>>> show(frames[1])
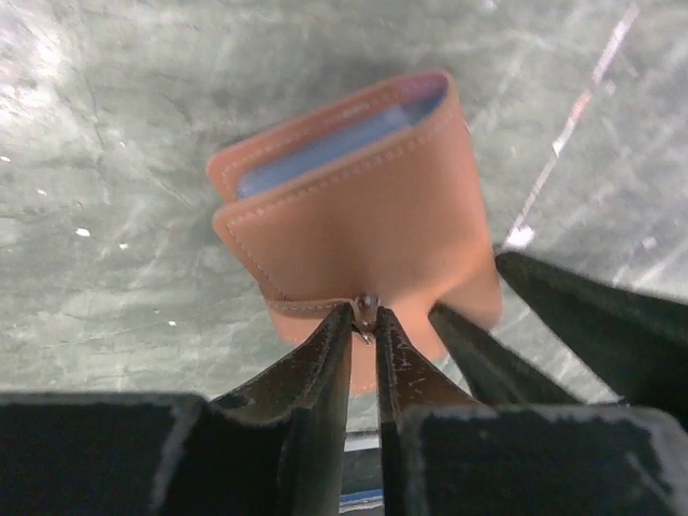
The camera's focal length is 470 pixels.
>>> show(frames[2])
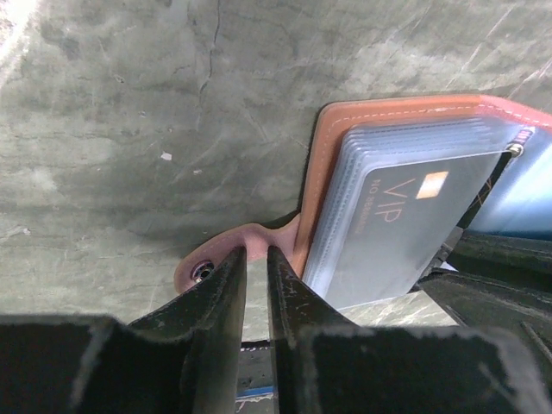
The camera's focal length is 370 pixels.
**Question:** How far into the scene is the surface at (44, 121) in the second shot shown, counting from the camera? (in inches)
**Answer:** roughly 3.6 in

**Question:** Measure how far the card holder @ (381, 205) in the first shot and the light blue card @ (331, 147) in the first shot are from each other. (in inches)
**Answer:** roughly 0.8 in

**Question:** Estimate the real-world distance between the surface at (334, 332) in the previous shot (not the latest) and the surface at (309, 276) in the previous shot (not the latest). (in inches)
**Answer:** roughly 1.1 in

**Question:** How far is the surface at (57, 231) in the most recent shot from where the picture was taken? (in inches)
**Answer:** roughly 4.6 in

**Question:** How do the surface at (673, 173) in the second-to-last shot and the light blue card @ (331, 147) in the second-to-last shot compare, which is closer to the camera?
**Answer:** the light blue card @ (331, 147) in the second-to-last shot

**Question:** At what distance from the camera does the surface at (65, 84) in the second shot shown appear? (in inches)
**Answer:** roughly 3.5 in

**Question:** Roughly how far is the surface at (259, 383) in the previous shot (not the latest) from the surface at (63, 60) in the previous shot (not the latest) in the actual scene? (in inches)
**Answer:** roughly 3.5 in

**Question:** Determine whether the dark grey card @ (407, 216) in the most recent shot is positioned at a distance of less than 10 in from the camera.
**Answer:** yep

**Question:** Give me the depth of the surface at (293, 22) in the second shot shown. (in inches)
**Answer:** roughly 3.7 in

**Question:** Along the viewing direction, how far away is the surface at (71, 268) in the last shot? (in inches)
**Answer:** roughly 5.2 in

